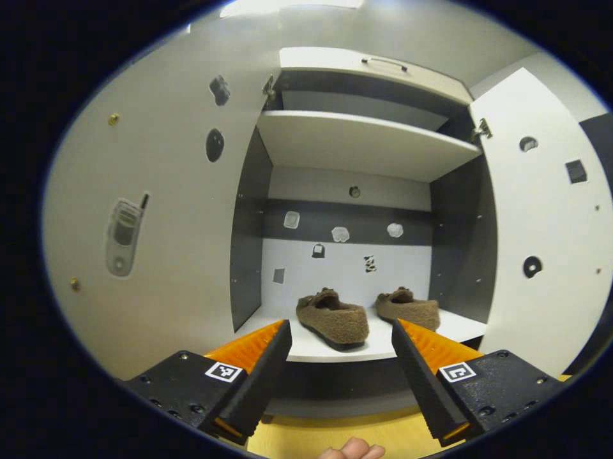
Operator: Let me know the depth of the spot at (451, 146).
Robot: Approx. 32.9 centimetres.
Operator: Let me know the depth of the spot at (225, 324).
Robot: Approx. 23.1 centimetres.
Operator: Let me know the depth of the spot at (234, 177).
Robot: Approx. 25.9 centimetres.
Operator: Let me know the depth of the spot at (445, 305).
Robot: Approx. 41.2 centimetres.
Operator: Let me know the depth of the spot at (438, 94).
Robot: Approx. 31.6 centimetres.
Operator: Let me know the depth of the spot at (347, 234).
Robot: Approx. 51.6 centimetres.
